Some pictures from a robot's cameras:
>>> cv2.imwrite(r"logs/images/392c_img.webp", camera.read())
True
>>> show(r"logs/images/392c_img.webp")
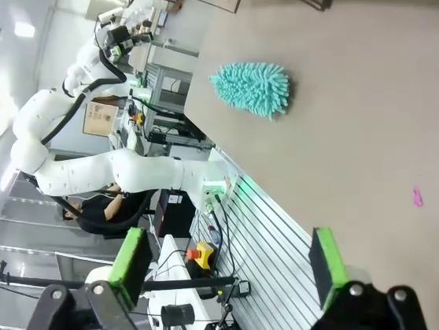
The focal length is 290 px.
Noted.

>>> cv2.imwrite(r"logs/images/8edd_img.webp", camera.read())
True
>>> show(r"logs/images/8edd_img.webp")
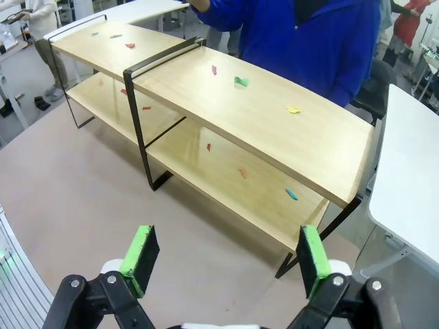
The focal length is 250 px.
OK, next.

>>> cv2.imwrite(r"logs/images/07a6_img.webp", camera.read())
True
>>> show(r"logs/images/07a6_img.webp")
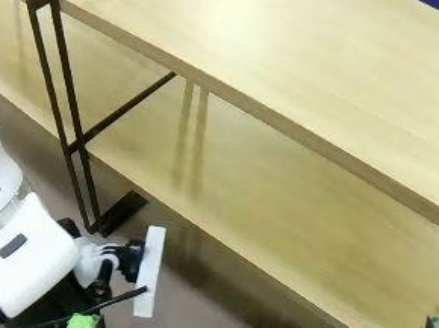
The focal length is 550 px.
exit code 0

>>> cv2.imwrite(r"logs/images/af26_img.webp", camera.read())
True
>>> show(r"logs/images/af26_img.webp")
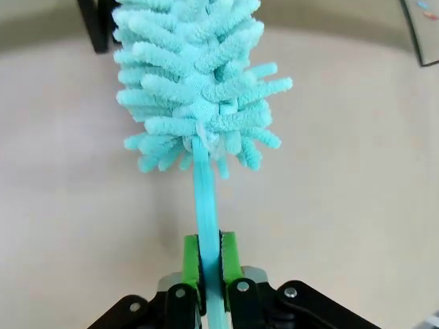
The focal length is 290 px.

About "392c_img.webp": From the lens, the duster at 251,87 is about 594 mm away.
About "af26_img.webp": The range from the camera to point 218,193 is 248 mm.
